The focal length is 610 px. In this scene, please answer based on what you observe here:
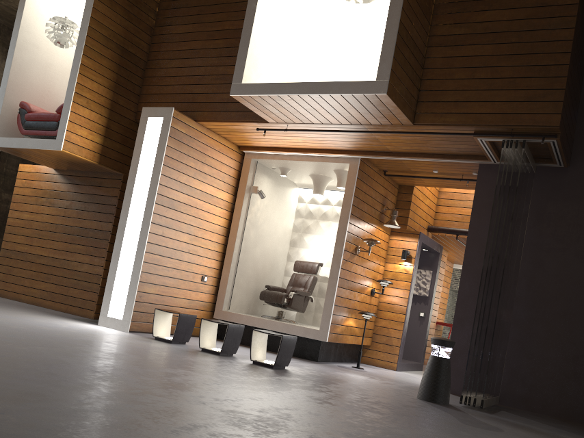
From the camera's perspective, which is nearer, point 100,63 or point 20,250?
point 100,63

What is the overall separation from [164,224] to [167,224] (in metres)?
0.05

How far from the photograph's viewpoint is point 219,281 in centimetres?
958

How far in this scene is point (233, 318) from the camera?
30.5 feet

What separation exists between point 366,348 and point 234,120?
431 cm

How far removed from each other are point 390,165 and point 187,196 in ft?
9.98

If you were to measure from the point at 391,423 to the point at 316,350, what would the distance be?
4294 mm

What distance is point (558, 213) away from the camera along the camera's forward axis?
749 cm

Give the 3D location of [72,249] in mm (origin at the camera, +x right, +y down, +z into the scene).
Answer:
(-3419, 478, 9485)

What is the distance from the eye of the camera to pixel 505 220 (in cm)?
666

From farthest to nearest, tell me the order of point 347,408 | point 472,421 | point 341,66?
point 341,66 > point 472,421 > point 347,408

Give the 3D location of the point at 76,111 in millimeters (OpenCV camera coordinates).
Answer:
(-2933, -1451, 8468)

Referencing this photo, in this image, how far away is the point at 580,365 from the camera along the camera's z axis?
6985 mm

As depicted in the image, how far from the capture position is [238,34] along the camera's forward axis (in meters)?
8.75

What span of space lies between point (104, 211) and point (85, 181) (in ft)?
2.26

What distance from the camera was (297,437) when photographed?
340cm

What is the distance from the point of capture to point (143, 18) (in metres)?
9.40

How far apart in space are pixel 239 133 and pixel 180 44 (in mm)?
1634

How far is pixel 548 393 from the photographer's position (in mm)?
7077

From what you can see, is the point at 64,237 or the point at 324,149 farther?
the point at 64,237

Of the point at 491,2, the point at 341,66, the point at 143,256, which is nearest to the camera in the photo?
the point at 491,2

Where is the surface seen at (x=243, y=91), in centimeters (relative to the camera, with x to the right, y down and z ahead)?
(-56, -149, 728)

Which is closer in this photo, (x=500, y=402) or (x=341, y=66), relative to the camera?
(x=500, y=402)
